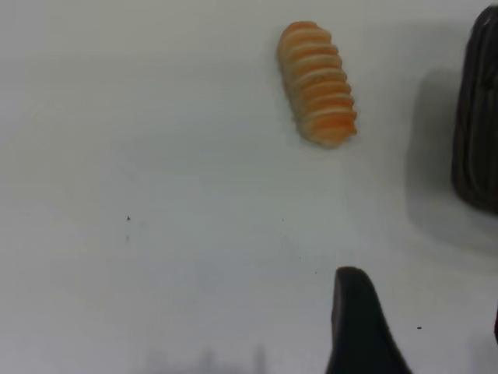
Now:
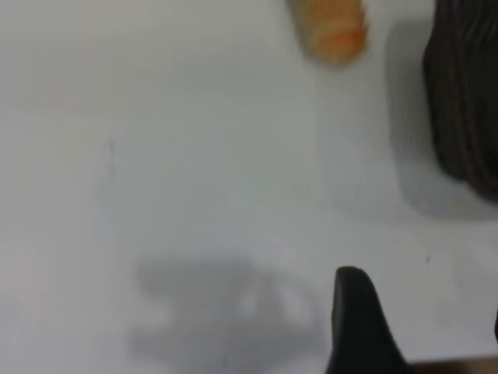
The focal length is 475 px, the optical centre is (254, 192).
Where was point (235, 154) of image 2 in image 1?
[238, 224]
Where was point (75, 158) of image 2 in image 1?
[93, 227]
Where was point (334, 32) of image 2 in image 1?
[326, 118]
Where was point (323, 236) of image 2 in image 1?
[320, 301]
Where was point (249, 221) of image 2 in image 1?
[250, 286]
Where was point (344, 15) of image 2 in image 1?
[334, 105]
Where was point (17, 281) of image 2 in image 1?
[31, 341]
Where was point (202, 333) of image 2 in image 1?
out of view
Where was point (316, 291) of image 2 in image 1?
[314, 354]
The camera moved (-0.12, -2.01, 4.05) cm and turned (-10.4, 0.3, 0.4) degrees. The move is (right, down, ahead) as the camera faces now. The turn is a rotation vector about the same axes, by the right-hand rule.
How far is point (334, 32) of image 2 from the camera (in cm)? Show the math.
Same point in image 1: (326, 118)
Lens distortion: small
Without the rotation = (326, 118) rotated by (10.4, -0.3, -0.4) degrees = (326, 26)
Shift in x = 326 - 334 = -8 px, too small to triangulate
Estimated depth ≈ 42.5 cm
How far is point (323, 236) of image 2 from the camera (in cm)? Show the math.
Same point in image 1: (320, 301)
Lens distortion: small
Without the rotation = (320, 301) rotated by (10.4, -0.3, -0.4) degrees = (316, 212)
Shift in y = 212 - 236 = -24 px
Pixels from centre = 212 - 192 = 20 px
Depth = (focal length × move down - pixels from centre × move ahead) / shift = (475 × (-2.01) - 20 × 4.05) / (-24) = (-954.75 - 81) / (-24) = -1035.75 / (-24) = 43.2 cm
